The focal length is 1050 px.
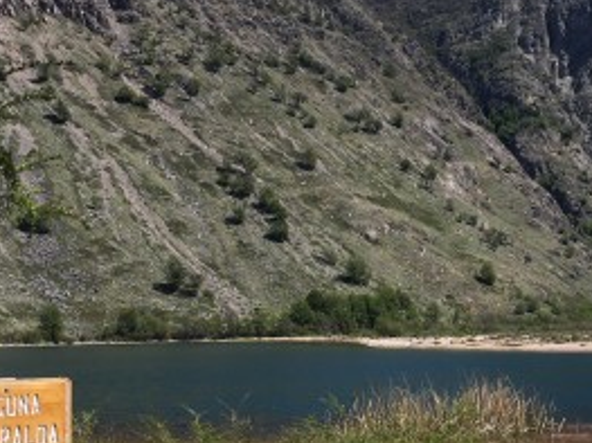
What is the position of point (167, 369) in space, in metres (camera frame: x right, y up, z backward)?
(-7.23, -8.55, -61.61)

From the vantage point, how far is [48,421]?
6433mm

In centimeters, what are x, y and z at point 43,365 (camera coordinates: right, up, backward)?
(-1493, -869, -6554)

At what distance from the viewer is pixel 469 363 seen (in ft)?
240

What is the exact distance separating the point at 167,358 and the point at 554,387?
3068cm

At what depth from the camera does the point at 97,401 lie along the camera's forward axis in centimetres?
4147

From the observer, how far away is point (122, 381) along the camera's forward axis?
175 ft

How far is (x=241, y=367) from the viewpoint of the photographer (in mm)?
64686

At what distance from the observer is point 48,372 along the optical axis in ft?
187

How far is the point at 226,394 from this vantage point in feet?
153

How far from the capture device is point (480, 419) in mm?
16495

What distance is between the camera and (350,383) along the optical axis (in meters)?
52.8

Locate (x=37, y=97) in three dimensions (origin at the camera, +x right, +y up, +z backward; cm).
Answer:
(-184, 89, -794)

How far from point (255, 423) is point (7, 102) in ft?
93.4
